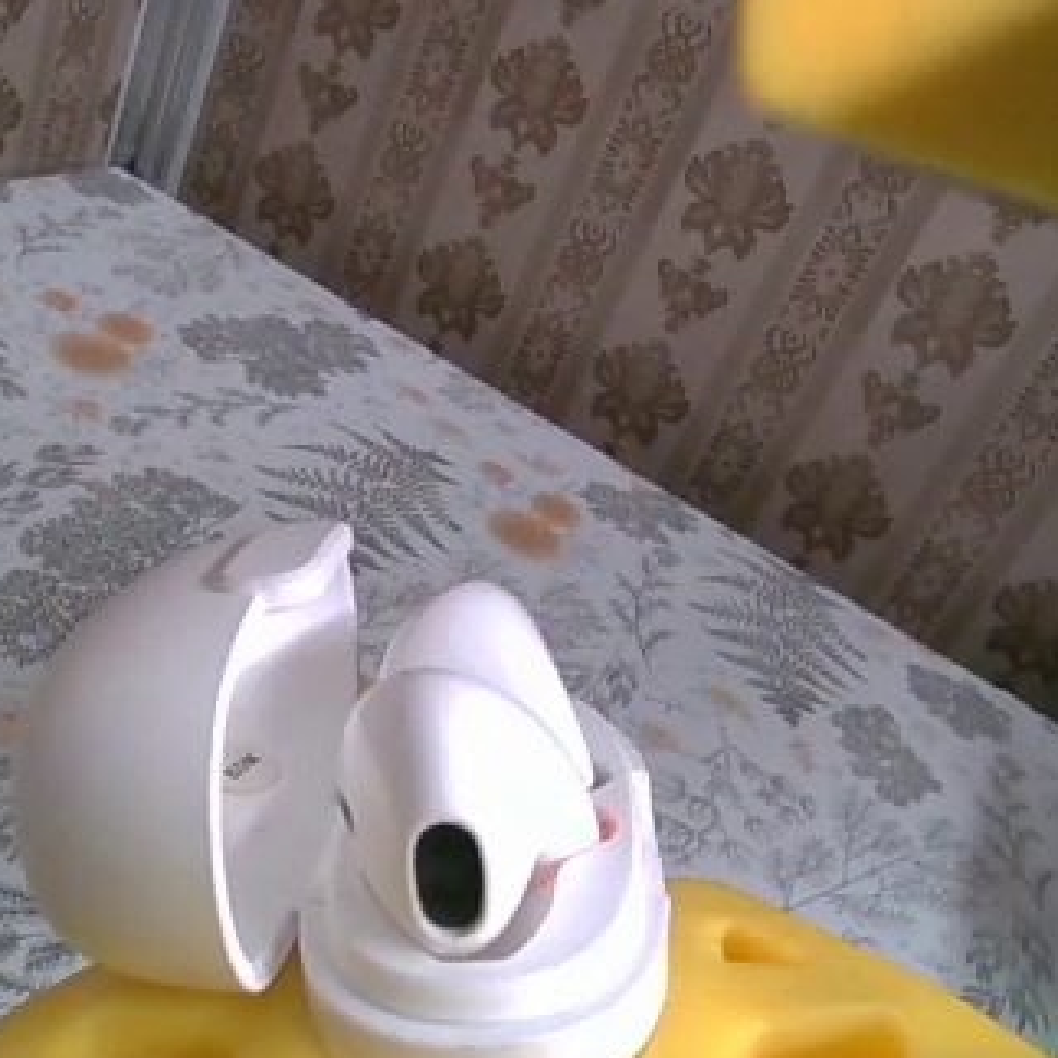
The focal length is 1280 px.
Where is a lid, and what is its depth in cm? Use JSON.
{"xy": [175, 771], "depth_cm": 6.4}
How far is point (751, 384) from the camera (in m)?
0.784
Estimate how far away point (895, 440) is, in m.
0.754
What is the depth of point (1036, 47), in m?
0.140
